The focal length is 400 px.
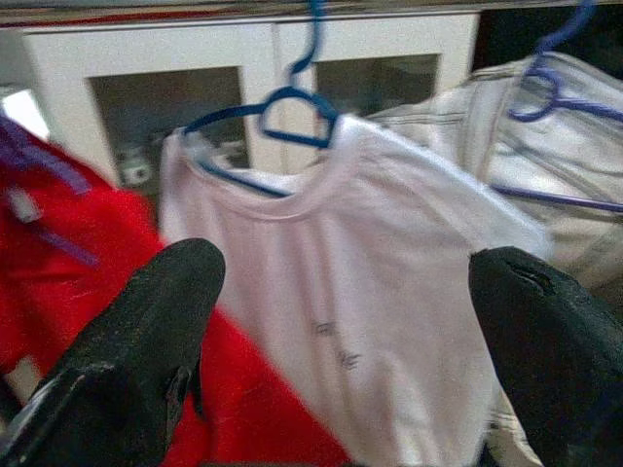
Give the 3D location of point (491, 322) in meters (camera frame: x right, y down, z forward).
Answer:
(0.041, 0.020, 0.089)

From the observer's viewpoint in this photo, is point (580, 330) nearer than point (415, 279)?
Yes

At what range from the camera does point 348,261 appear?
30.5 centimetres

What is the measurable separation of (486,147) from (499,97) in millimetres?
39

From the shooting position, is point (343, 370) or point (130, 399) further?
point (343, 370)

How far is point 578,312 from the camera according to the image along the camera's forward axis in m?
0.067

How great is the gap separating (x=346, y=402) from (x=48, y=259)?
0.277 m

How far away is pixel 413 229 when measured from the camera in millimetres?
262

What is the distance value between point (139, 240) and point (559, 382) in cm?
22.1

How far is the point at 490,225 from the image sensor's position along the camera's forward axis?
23.1cm

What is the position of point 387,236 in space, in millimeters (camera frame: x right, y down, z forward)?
(54, 2, 277)

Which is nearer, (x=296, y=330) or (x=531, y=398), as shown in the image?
(x=531, y=398)

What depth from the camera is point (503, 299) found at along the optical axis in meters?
0.084

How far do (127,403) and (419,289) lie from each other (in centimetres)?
24.8

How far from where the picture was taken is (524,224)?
0.222m

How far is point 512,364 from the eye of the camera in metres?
0.079

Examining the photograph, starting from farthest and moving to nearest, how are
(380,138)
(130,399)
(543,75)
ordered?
(543,75)
(380,138)
(130,399)

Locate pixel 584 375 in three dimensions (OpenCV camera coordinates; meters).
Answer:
(0.043, 0.022, 0.062)

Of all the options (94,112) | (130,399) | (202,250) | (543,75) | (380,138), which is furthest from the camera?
(94,112)

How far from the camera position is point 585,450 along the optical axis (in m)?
0.063

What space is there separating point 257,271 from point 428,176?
18.9 cm

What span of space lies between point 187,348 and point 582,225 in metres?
0.374

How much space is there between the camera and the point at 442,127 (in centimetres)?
32.4
